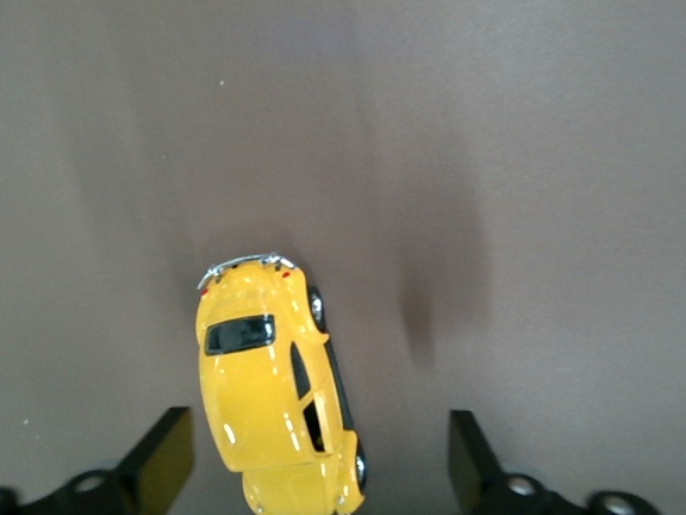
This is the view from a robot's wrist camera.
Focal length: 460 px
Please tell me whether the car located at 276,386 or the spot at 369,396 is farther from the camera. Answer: The spot at 369,396 is more distant.
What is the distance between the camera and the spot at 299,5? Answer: Roughly 16.2cm from the viewpoint.
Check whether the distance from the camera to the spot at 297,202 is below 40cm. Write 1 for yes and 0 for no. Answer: 1
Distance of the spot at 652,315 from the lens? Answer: That's 16.1cm.
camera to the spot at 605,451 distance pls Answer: The camera is 17.2cm from the spot at 605,451.
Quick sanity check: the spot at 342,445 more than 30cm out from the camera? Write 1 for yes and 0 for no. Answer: 0
